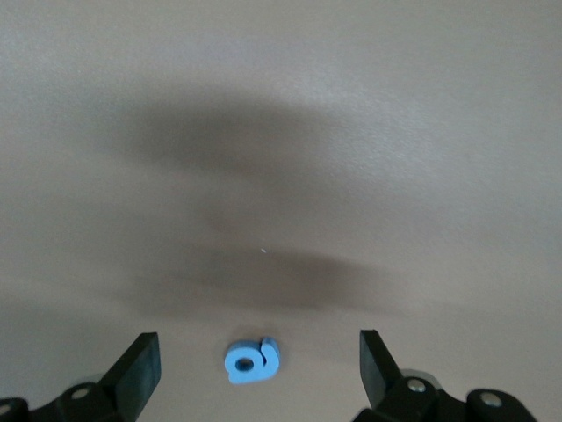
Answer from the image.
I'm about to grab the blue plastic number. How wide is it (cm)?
3.4
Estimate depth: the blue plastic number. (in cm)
21.2
